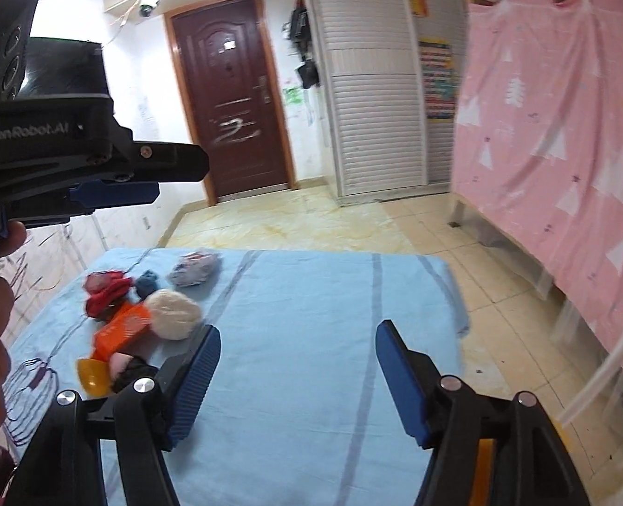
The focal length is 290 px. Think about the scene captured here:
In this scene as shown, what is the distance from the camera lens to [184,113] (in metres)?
2.200

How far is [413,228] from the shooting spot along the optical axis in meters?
1.864

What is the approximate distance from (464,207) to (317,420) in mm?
1919

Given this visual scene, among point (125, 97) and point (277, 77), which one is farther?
point (277, 77)

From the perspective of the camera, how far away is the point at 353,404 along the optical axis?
0.621 feet

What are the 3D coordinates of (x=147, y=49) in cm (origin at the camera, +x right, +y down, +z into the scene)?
(-145.7, -187.2, 177.6)

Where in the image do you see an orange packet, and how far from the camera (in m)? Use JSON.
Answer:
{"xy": [123, 328], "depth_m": 0.226}

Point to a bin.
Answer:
[483, 464]

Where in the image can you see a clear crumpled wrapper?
(195, 267)

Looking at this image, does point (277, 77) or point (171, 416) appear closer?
point (171, 416)

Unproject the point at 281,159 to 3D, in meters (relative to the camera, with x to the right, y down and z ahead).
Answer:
(-0.285, -0.898, 2.632)

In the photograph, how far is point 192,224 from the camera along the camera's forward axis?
2417mm

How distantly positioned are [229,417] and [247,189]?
107.62 inches

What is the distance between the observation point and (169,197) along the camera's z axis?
7.842ft

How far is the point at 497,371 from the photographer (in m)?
0.881

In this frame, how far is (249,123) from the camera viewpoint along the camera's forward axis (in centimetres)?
241.4

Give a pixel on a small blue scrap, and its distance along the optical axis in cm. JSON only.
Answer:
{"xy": [147, 283], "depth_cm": 32.0}

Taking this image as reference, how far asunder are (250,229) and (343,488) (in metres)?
2.097

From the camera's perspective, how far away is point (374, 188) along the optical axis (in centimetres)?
224.6

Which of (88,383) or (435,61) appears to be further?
(435,61)

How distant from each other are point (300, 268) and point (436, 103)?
2.260m
